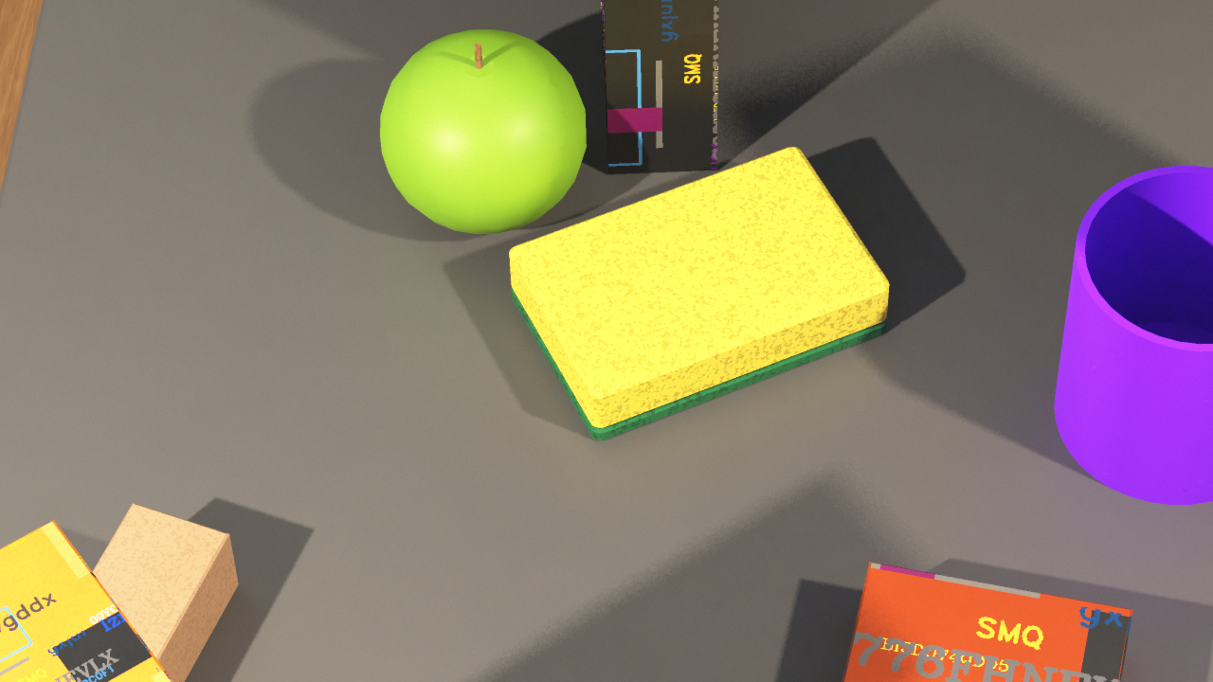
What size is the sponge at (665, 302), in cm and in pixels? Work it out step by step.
True span ≈ 11.3 cm
Endpoints: (542, 349), (853, 231)
Span in the image = √((853 - 542)² + (349 - 231)²) = 333 px
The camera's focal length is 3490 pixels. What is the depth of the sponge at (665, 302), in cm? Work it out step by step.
Depth = focal length · true span / span in the image = 3490 · 11.3 / 333 = 118.4 cm
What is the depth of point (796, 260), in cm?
117.8
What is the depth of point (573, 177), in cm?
120.3
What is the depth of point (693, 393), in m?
1.166
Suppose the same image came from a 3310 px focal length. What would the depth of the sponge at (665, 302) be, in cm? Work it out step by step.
Depth = focal length · true span / span in the image = 3310 · 11.3 / 333 = 112.3 cm
